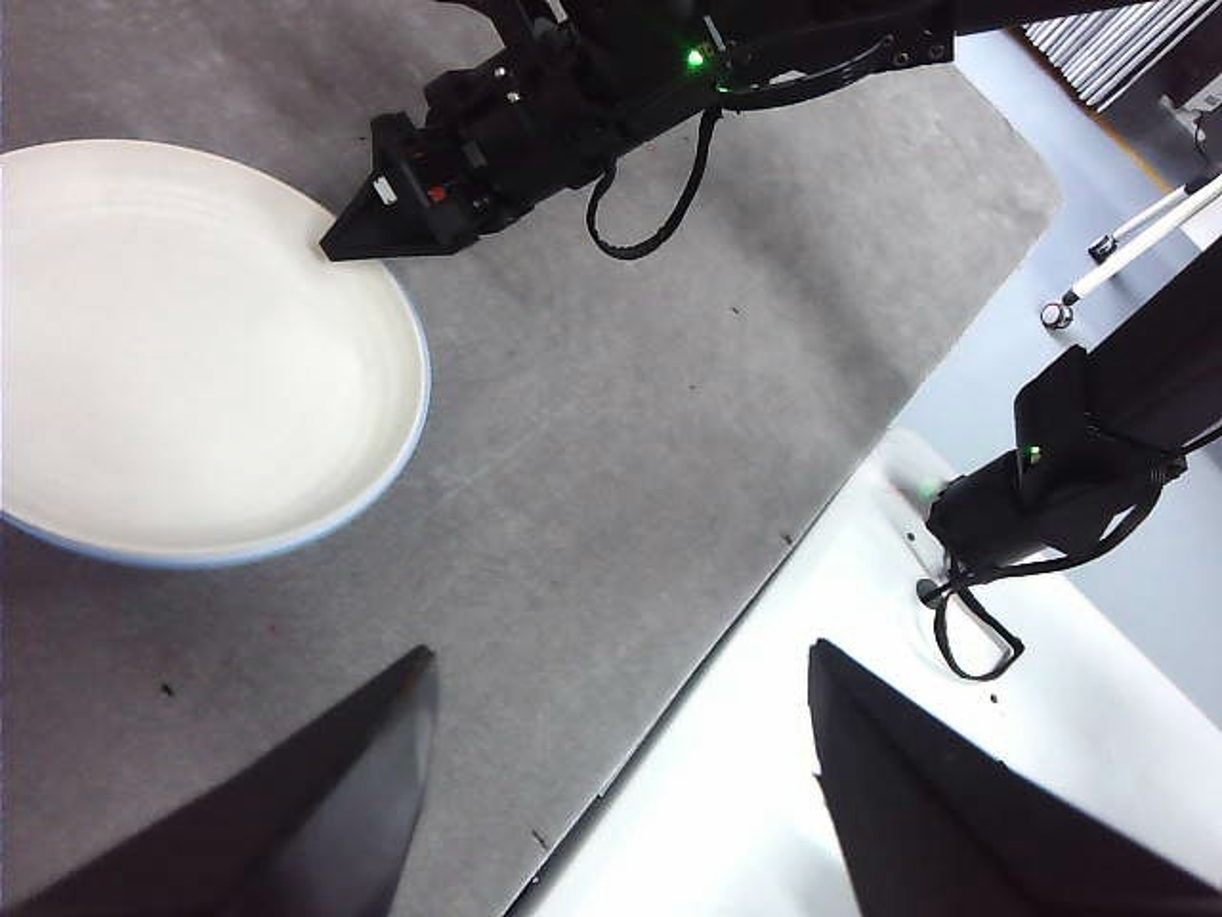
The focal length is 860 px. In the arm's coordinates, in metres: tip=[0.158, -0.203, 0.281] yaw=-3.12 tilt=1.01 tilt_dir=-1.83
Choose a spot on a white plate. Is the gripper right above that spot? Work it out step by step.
White plate: pixel (170, 363)
Where the gripper would land: (349, 902)
Offset right in the picture: about -0.110 m
Offset up in the picture: about 0.185 m
Picture right, in the arm's axes = (cos(yaw), sin(yaw)) = (cos(-3.12), sin(-3.12)) = (-1.000, -0.022)
Picture up, in the arm's axes = (-sin(yaw), cos(yaw)) = (0.022, -1.000)
Move = offset right * picture right + offset up * picture up = -0.110 * (-1.000, -0.022) + 0.185 * (0.022, -1.000) = (0.114, -0.183) m
Goal = tip + move = (0.158, -0.203) + (0.114, -0.183) = (0.272, -0.386) m
Distance to move = sqrt(0.114^2 + (-0.183)^2) = 0.216 m
Lined up (within 0.02 m)? 0.216 >= 0.02, so no
